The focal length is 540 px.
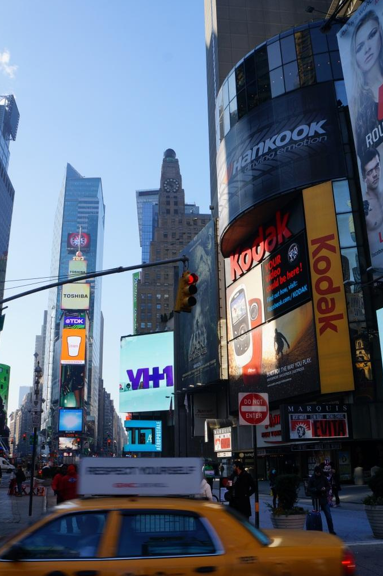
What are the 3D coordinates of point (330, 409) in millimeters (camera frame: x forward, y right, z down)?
(34638, 8908, 7767)

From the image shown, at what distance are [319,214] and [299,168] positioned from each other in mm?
4149

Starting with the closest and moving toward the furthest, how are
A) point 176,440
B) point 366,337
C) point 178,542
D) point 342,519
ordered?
point 178,542 < point 342,519 < point 366,337 < point 176,440

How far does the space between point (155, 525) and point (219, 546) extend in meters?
0.66

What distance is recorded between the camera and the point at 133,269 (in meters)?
14.3

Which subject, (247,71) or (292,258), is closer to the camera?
(292,258)

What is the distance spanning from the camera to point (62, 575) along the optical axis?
194 inches

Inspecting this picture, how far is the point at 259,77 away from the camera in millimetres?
46280

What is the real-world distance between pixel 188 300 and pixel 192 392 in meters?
55.5

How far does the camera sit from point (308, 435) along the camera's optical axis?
34580 mm

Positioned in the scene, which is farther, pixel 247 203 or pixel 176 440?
pixel 176 440

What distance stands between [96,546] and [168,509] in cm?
76

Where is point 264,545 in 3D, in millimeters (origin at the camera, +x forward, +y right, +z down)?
(5359, 728, 2561)

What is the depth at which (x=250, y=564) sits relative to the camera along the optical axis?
5.09m

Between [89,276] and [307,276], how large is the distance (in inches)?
1073

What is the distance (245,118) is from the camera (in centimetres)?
4630

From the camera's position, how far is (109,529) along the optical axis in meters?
5.22

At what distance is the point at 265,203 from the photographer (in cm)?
4246

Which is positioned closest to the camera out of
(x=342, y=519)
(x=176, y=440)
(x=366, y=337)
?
(x=342, y=519)

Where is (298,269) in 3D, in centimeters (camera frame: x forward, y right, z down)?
(3962, 780, -134)

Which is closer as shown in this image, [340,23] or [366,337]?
[366,337]

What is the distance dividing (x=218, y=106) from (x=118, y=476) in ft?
167

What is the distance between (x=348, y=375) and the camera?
34326 mm
